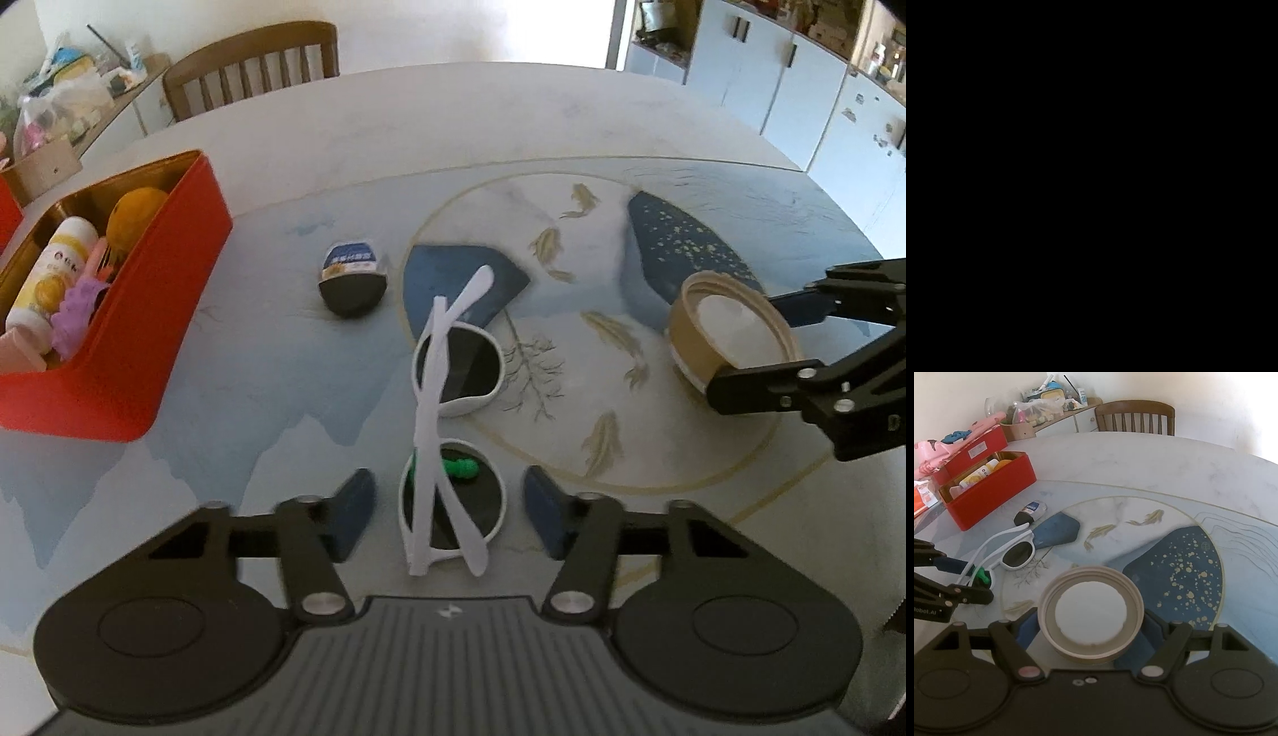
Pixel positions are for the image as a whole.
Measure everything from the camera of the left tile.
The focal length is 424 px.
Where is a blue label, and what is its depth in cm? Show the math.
Position in the image: (350, 253)
Opposite edges: (325, 257), (374, 252)
Apparent size = √((374 − 325)² + (257 − 252)²) = 49 px
Real size ≈ 2.6 cm
Depth = focal length × real size / apparent size = 424 × 2.6 / 49 = 22.5 cm
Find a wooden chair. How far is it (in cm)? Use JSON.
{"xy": [253, 44], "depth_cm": 70.6}
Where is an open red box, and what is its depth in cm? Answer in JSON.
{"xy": [142, 318], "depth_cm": 17.0}
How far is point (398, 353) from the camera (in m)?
0.202
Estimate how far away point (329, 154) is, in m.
0.314
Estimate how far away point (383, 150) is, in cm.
31.2
